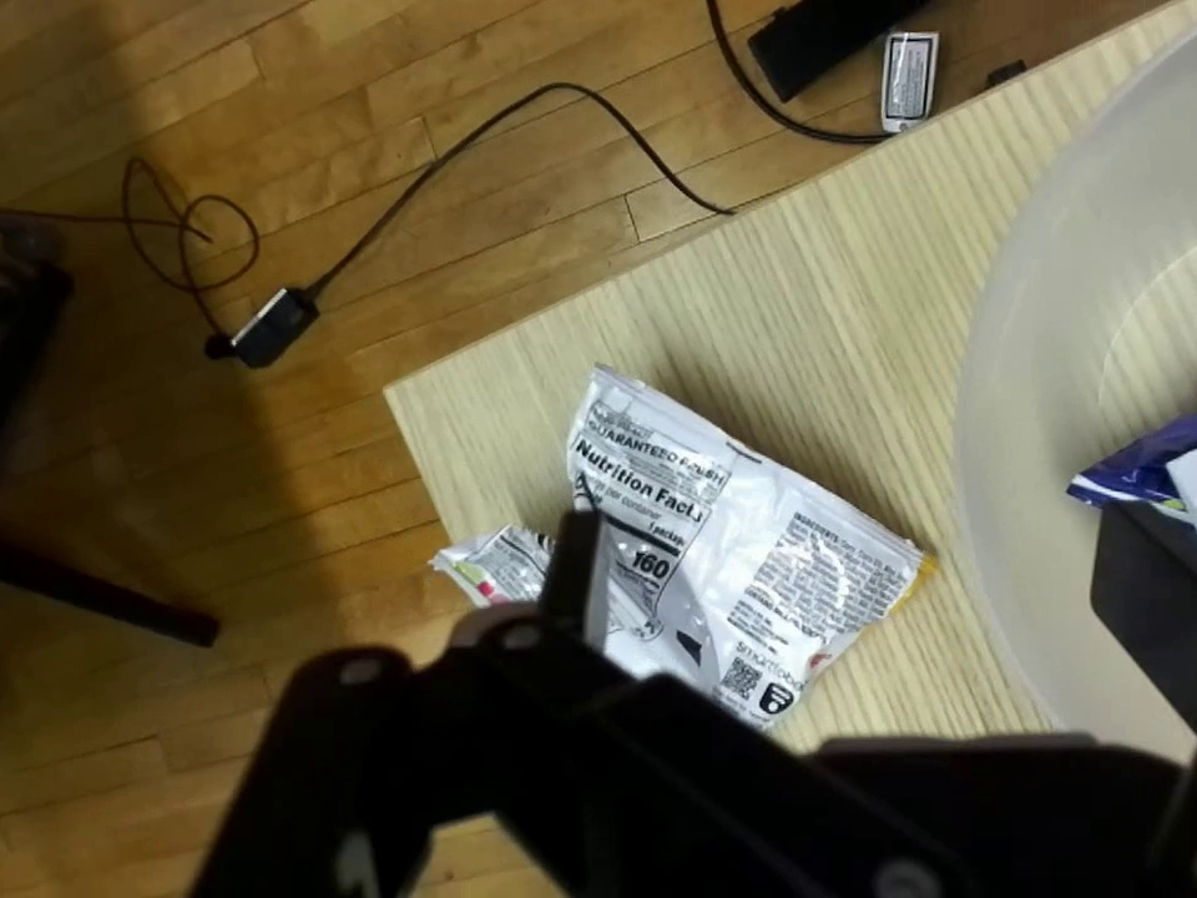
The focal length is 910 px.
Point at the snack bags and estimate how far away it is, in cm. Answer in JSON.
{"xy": [803, 563], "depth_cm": 27.7}
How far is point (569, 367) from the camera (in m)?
0.309
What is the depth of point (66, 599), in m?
1.175
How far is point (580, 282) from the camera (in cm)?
106.0
